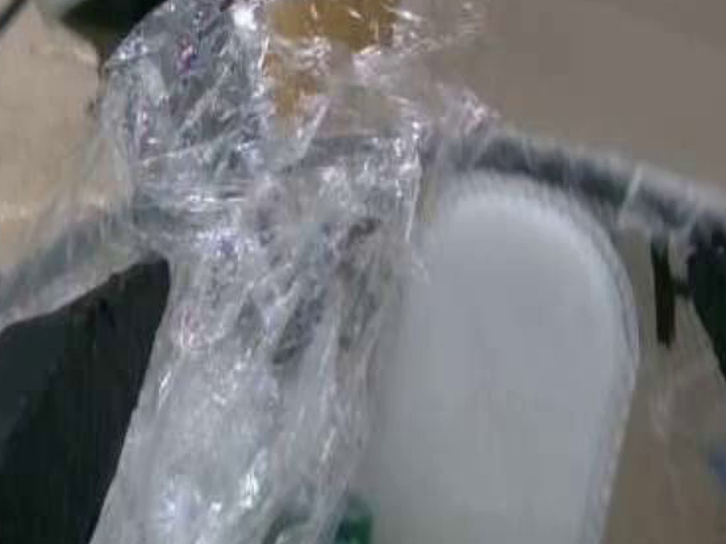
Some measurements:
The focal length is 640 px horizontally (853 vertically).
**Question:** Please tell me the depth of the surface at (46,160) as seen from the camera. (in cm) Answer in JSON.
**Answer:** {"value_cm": 109.5}

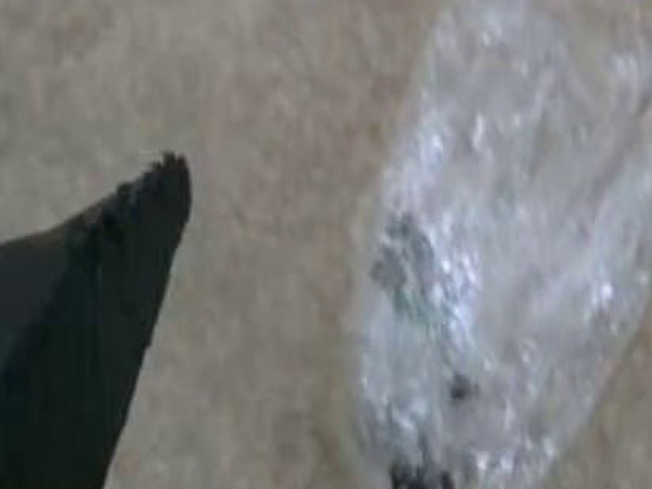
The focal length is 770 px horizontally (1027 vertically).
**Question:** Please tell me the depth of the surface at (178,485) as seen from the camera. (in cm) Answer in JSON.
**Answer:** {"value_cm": 22.7}

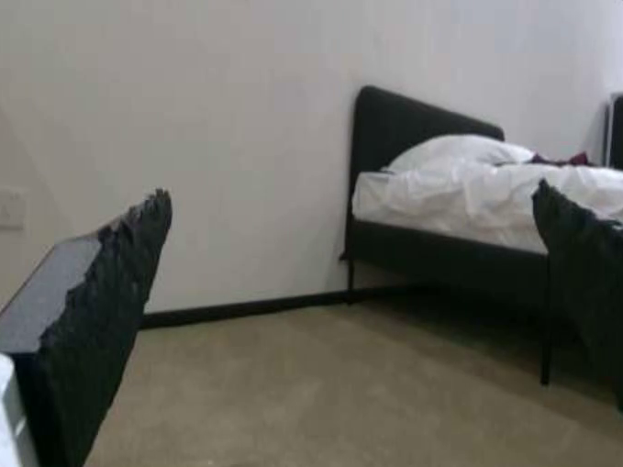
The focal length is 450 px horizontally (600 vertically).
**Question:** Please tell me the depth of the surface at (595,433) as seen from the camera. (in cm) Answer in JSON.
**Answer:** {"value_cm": 120.5}

